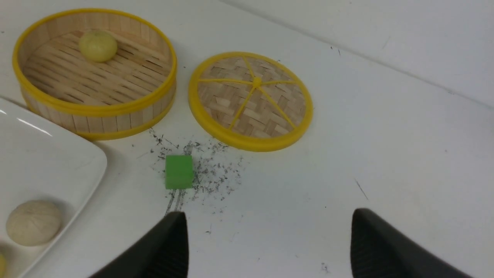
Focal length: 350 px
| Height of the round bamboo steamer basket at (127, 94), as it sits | 64 mm |
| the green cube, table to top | 34 mm |
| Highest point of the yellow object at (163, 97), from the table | 61 mm |
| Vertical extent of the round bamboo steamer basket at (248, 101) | 36 mm |
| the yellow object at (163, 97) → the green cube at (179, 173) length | 126 mm |
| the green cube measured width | 36 mm |
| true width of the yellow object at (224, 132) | 215 mm |
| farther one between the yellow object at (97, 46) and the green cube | the yellow object |
